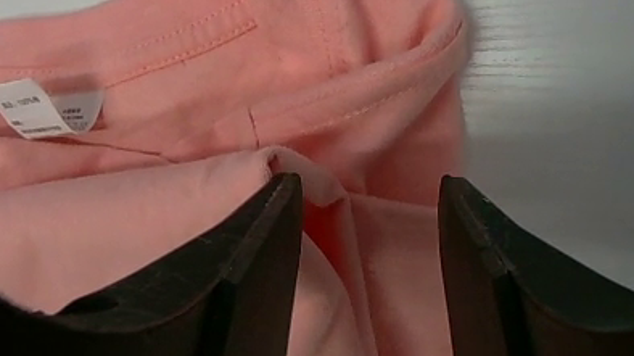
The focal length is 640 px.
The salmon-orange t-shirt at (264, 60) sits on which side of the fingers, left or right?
left
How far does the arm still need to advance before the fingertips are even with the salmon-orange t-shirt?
5.7 centimetres
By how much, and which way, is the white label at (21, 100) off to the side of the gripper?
left: 10.9 centimetres
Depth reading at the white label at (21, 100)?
19.8 centimetres
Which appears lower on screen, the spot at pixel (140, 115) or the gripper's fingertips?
the gripper's fingertips
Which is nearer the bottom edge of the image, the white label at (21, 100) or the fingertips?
the fingertips
